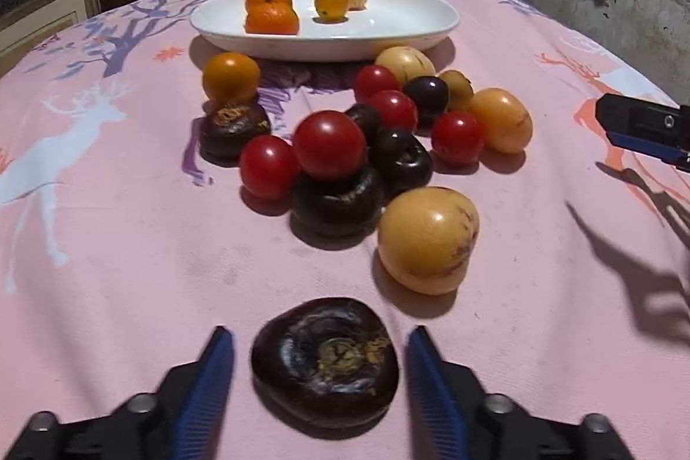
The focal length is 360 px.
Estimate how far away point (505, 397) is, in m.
0.075
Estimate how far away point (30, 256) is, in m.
0.147
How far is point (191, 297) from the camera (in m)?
0.139
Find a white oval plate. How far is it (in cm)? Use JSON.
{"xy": [410, 16], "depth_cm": 32.9}
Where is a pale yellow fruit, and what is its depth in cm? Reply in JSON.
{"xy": [429, 230], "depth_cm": 11.6}
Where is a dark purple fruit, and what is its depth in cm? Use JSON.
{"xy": [322, 359], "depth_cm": 10.4}
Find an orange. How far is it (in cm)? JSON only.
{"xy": [270, 16], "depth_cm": 24.1}
